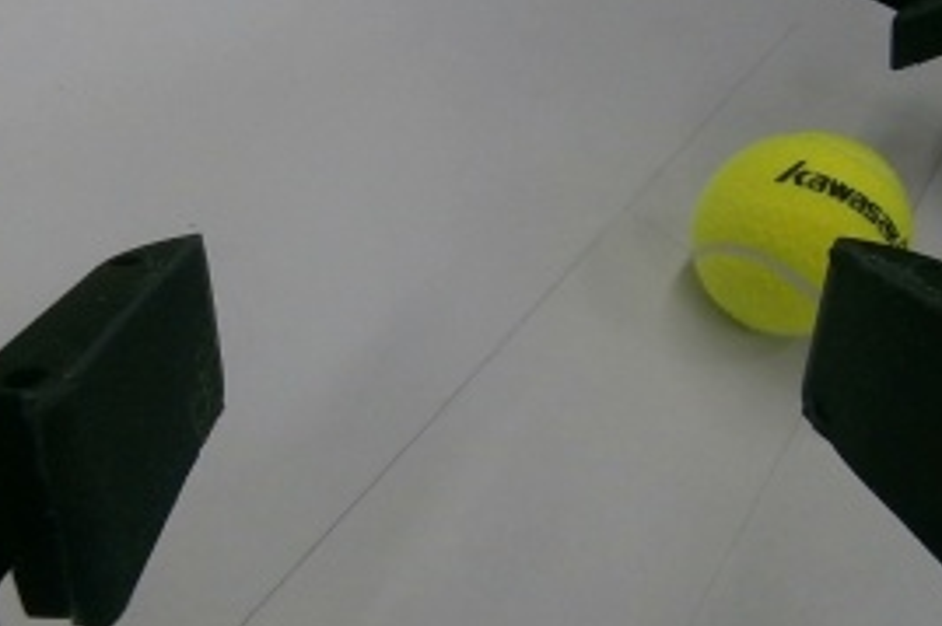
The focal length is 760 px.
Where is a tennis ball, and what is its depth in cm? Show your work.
Pixel: (807, 190)
Opposite edges: (714, 295), (873, 153)
Apparent span = √((873 - 714)² + (295 - 153)²) = 213 px
Physical span ≈ 6.3 cm
Depth = focal length · physical span / apparent span = 760 · 6.3 / 213 = 22.5 cm
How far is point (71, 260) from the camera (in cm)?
23.7
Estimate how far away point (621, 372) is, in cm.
25.0
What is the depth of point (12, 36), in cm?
29.0
